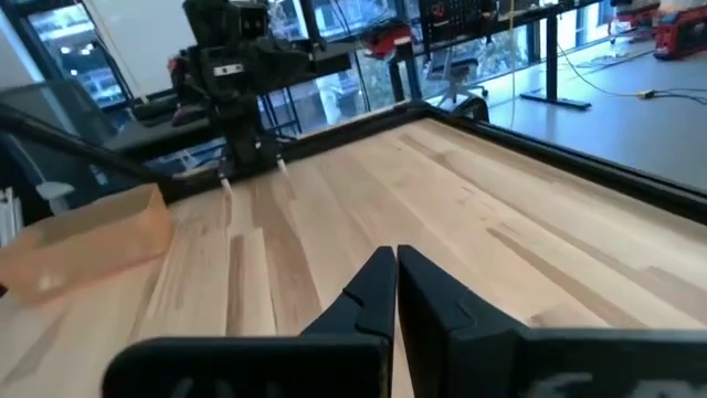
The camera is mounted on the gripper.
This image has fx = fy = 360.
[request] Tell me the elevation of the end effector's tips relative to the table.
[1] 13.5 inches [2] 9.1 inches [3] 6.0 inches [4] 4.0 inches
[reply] 3
